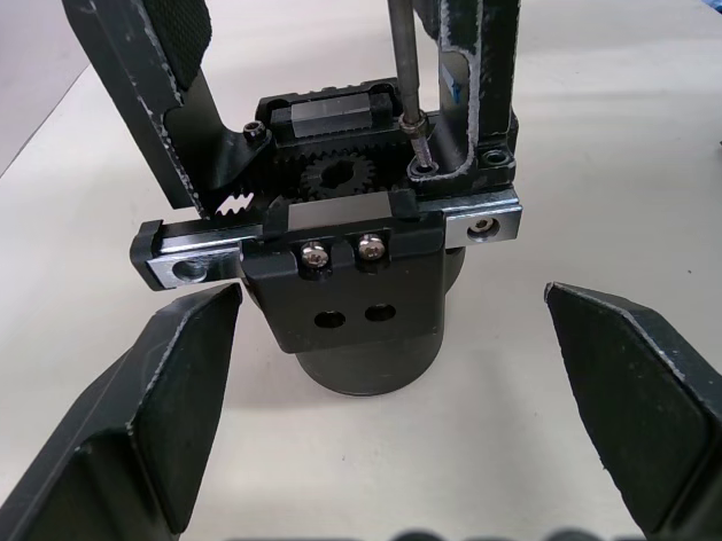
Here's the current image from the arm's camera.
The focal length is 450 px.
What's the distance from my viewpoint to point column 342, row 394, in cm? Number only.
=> 13.0
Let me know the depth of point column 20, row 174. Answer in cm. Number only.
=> 23.8
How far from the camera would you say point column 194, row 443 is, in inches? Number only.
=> 3.0
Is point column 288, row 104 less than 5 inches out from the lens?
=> Yes.
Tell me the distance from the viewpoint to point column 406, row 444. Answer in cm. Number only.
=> 11.8
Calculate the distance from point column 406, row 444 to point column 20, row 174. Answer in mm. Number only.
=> 249
